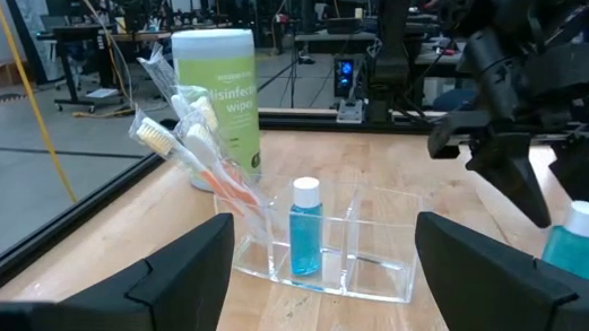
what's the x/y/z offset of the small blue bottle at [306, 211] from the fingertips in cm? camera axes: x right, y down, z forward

0.5, 2.5, 20.6

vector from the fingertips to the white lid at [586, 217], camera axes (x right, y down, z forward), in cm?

18.9, 1.9, 13.3

